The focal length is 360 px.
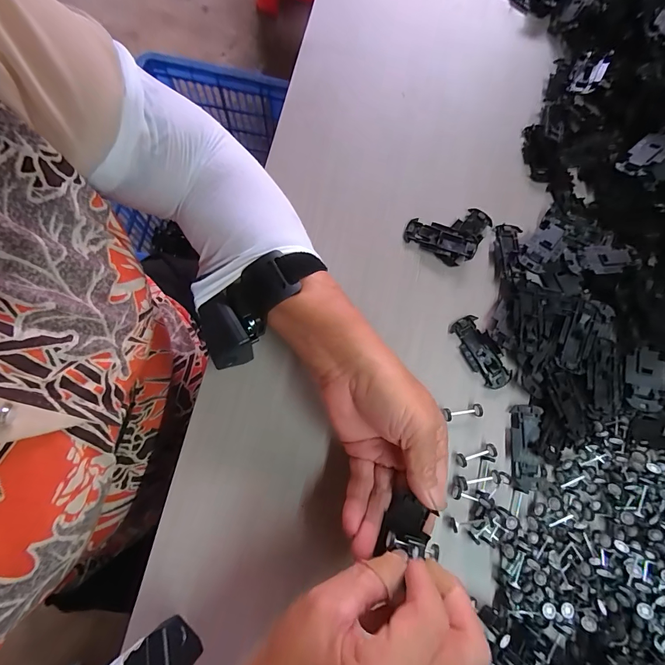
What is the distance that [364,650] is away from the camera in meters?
0.162

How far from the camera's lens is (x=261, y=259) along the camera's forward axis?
0.826 ft

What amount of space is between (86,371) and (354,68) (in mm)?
480

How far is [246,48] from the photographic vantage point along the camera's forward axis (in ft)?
4.157

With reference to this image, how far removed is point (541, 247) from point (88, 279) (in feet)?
1.177

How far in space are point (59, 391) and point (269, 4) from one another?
5.385 ft

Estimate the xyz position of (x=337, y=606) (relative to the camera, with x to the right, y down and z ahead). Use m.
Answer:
(0.003, 0.141, 0.185)

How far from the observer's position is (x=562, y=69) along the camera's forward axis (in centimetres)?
38.3

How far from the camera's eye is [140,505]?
1.158 ft

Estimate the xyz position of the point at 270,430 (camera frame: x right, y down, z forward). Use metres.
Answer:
(-0.050, 0.079, 0.289)

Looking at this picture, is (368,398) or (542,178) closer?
(368,398)

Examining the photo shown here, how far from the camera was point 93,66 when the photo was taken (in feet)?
0.644

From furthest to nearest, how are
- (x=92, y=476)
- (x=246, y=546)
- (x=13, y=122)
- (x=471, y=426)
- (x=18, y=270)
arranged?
(x=471, y=426) → (x=246, y=546) → (x=92, y=476) → (x=18, y=270) → (x=13, y=122)

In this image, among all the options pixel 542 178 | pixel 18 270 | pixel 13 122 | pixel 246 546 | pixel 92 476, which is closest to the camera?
pixel 13 122

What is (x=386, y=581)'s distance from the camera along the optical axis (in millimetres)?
197

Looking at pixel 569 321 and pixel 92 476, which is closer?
pixel 92 476

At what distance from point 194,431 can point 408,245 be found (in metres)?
0.246

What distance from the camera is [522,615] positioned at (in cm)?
26.1

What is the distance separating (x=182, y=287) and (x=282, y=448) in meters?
0.287

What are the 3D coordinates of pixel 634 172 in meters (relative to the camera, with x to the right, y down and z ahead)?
(0.276, -0.146, 0.328)

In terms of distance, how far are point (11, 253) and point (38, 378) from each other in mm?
68

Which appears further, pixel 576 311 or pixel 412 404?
pixel 576 311

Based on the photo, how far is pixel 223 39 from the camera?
1289 millimetres
